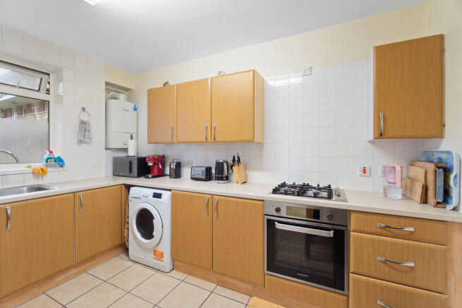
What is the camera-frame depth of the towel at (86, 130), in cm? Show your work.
Edges: (85, 120), (85, 143)
Physical size across the line of sight ≈ 30.3 cm
Size in the image = 143 − 120 = 23 px
Focal length ≈ 190 px
Distance from the camera = focal length × physical size ÷ size in the image = 190 × 30.3 ÷ 23 = 250.3 cm
